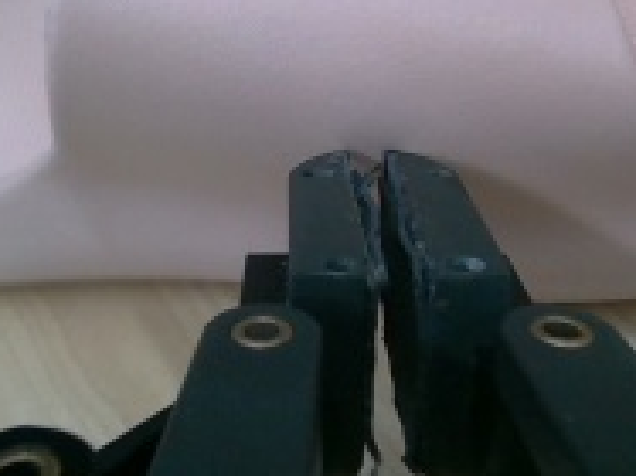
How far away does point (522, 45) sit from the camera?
9.6 cm

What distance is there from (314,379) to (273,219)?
62 mm

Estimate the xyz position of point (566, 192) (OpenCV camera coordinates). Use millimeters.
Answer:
(35, -7, 105)

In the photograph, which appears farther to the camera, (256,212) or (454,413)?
(256,212)

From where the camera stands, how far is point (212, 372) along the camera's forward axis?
67 mm

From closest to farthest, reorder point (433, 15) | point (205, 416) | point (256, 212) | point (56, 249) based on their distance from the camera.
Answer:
point (205, 416), point (433, 15), point (256, 212), point (56, 249)

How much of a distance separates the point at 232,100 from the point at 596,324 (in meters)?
0.055

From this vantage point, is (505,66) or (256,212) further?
(256,212)

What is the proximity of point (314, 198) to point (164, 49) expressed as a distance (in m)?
0.030

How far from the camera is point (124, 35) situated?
0.099 meters

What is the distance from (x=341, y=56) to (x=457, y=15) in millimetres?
16

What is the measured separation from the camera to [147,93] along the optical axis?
104mm

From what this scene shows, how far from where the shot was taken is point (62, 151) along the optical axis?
0.402 feet

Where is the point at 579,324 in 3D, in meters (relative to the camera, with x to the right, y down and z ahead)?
(0.026, 0.008, 0.073)

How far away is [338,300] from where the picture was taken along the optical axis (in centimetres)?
7.7

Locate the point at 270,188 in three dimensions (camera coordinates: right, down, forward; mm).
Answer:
(-8, -8, 116)

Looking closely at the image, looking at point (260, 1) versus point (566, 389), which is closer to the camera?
point (566, 389)

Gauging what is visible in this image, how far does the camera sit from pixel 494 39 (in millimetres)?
96

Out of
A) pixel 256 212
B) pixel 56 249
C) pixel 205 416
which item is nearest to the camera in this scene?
pixel 205 416

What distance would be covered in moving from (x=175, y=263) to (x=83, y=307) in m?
0.030

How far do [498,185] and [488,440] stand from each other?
40 mm

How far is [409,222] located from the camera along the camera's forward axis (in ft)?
0.285

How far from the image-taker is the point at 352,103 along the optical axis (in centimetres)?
9.9
